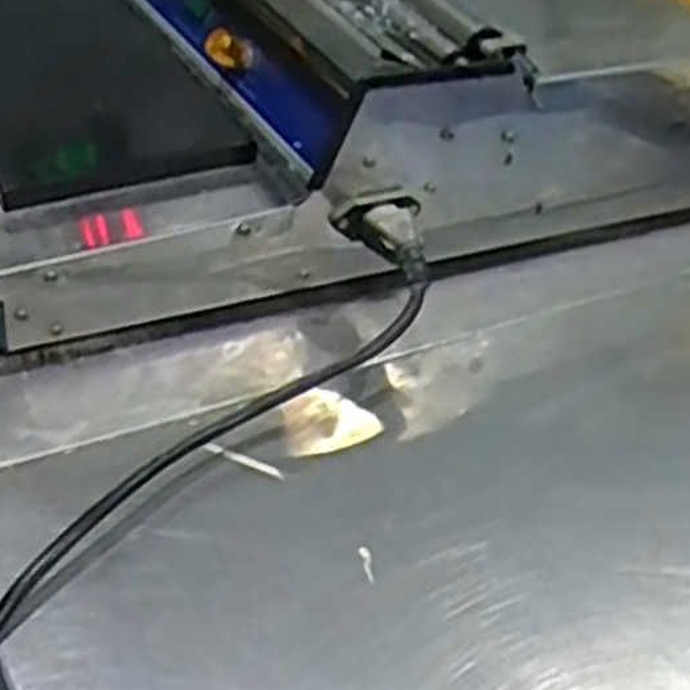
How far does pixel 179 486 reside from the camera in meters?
0.435

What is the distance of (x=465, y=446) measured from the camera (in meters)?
0.475

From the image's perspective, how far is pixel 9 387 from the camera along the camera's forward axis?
0.460 metres

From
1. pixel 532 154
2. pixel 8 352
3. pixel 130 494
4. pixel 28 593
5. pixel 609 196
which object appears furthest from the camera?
pixel 609 196

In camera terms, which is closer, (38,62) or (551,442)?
(551,442)

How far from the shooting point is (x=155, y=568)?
15.82 inches

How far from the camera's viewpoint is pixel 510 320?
557mm

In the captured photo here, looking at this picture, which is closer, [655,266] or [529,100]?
[529,100]

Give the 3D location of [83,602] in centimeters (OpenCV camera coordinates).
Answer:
(-9.7, 9.6, 38.4)

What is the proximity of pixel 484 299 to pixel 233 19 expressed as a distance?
0.681ft

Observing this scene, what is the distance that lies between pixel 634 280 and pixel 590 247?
32mm

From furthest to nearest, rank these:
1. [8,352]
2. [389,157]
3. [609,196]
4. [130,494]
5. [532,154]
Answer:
[609,196], [532,154], [389,157], [8,352], [130,494]

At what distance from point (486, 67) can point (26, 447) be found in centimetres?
27.8

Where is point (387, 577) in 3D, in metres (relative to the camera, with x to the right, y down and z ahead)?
(0.016, 0.091, 0.408)

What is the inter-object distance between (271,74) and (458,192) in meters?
0.118

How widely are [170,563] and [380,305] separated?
7.83 inches

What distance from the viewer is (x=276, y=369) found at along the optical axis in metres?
0.496

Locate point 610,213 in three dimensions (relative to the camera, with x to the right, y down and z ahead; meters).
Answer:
(0.156, -0.077, 0.631)

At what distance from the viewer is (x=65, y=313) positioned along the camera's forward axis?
460 mm

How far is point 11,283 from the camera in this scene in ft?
1.424

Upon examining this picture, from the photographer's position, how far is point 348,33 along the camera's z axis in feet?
1.589

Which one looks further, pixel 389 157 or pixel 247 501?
pixel 389 157

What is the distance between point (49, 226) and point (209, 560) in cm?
17.0
